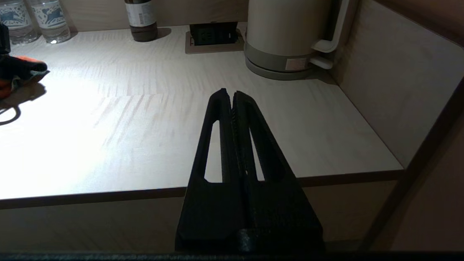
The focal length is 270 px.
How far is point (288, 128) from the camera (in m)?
0.400
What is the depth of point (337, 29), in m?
0.412
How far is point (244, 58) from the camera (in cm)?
56.7
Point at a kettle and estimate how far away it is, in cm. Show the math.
Position in the image: (286, 46)
Endpoints: (248, 12), (344, 25)
Span in pixels = √((344 − 248)² + (25 − 12)²) = 97 px
Physical span ≈ 16.4 cm
Depth = focal length × physical span ÷ span in pixels = 270 × 16.4 ÷ 97 = 45.6 cm
